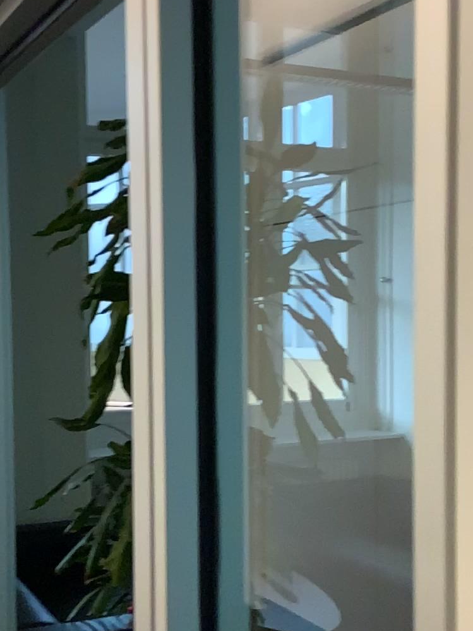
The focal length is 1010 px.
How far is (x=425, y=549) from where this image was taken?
0.56m

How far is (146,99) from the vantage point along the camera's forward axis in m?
0.98

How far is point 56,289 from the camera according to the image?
4926mm

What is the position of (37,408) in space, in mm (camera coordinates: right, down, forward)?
(-961, 449, 4914)

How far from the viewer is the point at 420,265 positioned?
55cm

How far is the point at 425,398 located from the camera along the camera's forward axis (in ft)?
1.79

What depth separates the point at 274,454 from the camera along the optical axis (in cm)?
255

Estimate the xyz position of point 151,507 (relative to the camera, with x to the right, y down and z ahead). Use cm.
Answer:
(-8, 18, 97)

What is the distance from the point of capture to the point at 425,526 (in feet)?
1.84

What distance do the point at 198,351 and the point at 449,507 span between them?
1.50 feet

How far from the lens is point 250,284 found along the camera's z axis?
2.74m

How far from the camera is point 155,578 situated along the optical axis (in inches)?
38.0

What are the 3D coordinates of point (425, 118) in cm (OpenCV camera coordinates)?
(10, -11, 55)
